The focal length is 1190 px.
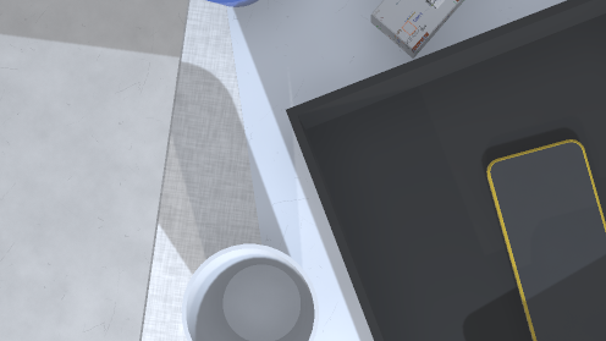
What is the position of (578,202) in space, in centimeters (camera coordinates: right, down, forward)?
(19.8, 2.3, 85.7)

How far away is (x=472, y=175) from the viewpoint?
87.0 centimetres

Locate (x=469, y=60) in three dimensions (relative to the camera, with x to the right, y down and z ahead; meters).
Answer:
(0.117, -0.077, 0.835)

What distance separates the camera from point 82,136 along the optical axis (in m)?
1.648

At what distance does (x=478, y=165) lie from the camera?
870mm

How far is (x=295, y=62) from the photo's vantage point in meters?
0.883

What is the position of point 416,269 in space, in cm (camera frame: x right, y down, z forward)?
(8.3, 7.2, 86.9)

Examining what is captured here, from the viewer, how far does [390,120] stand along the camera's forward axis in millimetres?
875

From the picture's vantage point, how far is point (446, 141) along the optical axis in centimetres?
87.2

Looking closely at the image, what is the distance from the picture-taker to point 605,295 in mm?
854

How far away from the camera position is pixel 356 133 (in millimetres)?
876

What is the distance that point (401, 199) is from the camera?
34.33 inches

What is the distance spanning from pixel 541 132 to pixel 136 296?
2.916 ft
